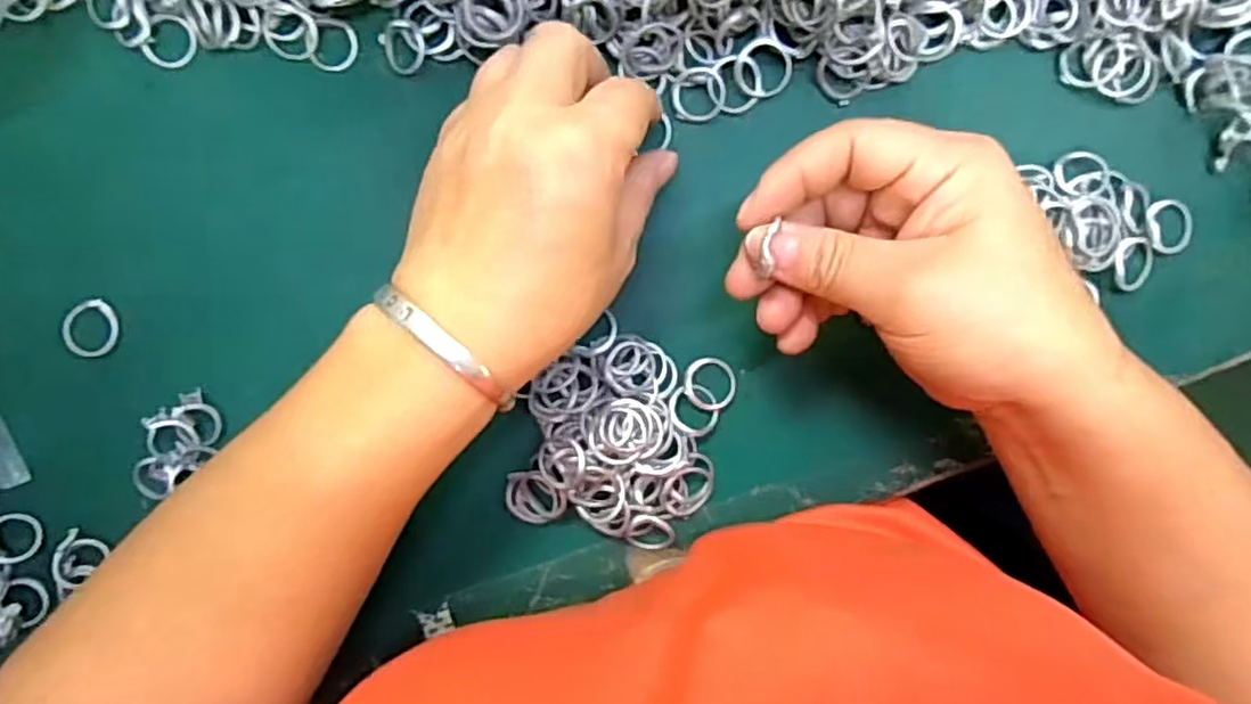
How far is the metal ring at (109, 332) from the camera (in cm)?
30.4
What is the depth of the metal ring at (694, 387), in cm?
30.8
